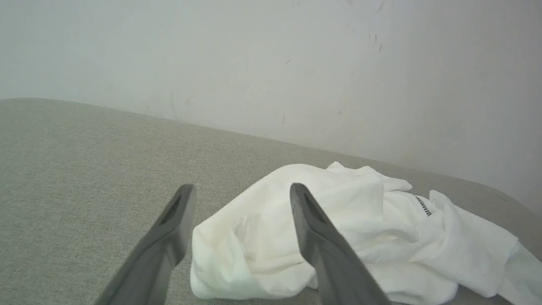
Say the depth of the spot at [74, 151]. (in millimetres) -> 264 mm.
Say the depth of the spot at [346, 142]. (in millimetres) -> 635 mm.
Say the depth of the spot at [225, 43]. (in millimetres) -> 490 mm.
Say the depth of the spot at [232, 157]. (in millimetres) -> 339 mm.
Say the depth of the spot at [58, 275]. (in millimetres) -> 152 mm.
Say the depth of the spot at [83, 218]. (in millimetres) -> 192 mm.
